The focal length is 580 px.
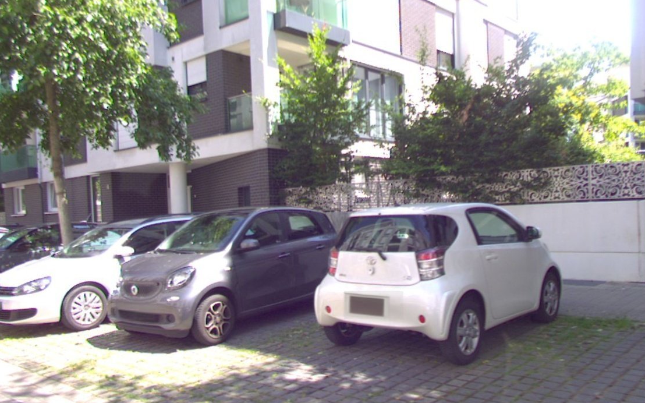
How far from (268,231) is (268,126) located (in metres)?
7.48

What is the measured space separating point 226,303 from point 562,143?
263 inches

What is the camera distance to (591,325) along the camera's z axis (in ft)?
20.7

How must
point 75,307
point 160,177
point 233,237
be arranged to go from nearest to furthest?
1. point 233,237
2. point 75,307
3. point 160,177

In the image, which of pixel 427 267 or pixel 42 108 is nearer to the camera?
pixel 427 267

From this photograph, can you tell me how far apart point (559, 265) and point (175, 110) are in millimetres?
6915

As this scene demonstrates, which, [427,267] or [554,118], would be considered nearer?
[427,267]

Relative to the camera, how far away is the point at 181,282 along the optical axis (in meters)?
6.65

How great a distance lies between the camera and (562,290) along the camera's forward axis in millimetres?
6895

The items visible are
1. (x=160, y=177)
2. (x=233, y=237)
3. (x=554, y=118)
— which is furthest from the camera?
(x=160, y=177)

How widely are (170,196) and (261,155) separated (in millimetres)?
4403

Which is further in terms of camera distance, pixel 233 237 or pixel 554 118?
pixel 554 118

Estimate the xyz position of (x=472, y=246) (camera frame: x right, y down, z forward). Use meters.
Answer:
(1.42, 0.41, 5.44)

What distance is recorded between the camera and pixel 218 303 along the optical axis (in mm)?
6702

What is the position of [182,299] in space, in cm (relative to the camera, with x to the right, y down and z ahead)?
(-155, 105, 647)

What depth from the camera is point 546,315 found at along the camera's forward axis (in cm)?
660

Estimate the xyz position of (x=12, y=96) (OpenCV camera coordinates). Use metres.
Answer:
(-5.87, -1.93, 11.35)

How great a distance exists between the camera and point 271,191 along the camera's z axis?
1519cm

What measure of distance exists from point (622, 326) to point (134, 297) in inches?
216

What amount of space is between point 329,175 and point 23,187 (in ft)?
58.3

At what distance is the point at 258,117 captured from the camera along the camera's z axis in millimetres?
15317

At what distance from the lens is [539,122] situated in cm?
1043

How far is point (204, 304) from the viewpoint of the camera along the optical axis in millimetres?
6566
